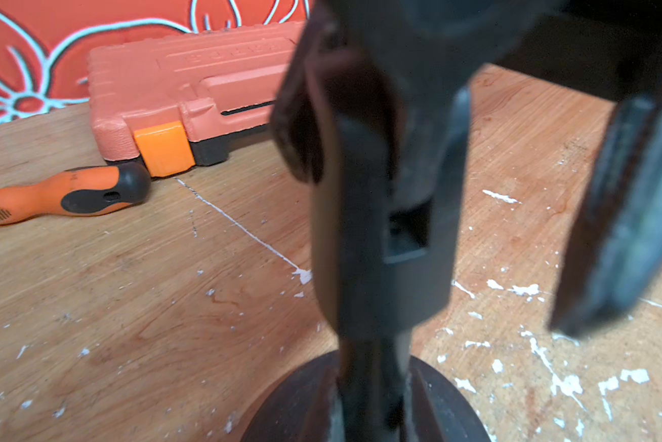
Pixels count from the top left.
Say the move that gets the fingers lined up with the orange case at (194, 77). Answer in metres. Leave out the unit. Count right and down as positive. [-0.162, -0.035]
do i go right to grab the orange screwdriver at (52, 199)? Yes or no? No.
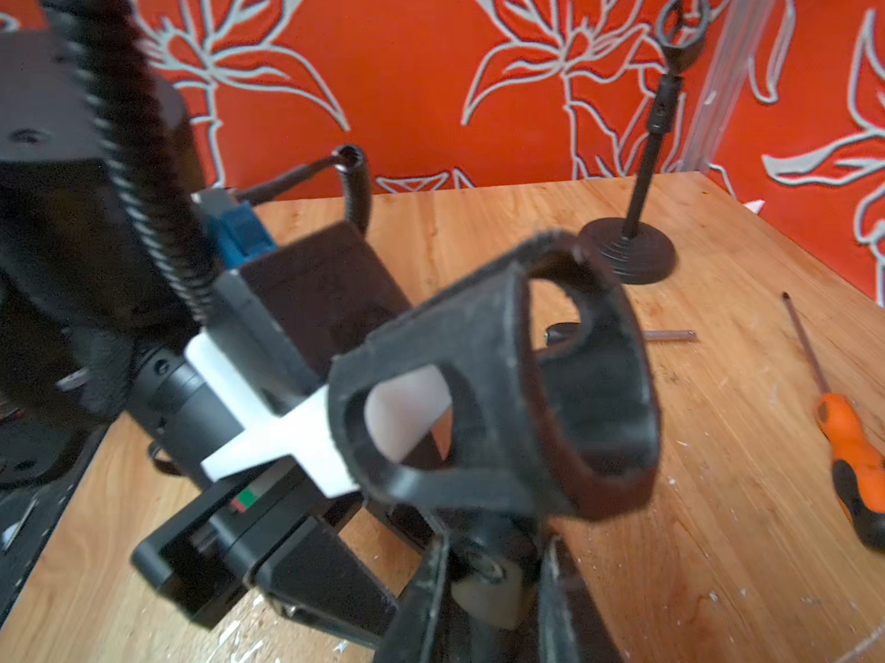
do i go right to grab the orange screwdriver at (854, 453)? Yes or no? Yes.
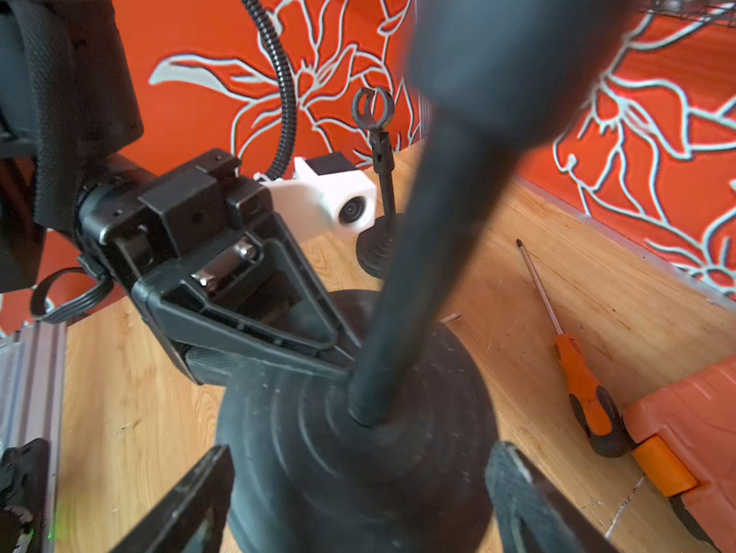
do i go right to grab the orange-handled screwdriver at (581, 388)? Yes or no? Yes.
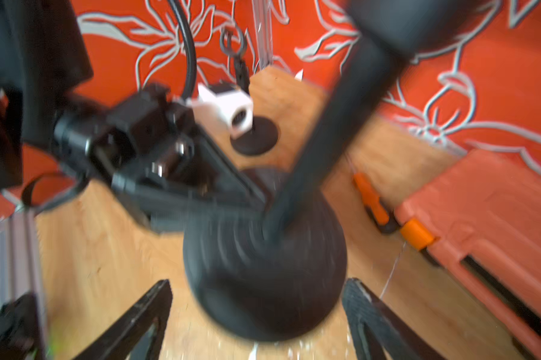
do i go right to grab the orange tool case at (476, 233)? Yes or no? Yes.
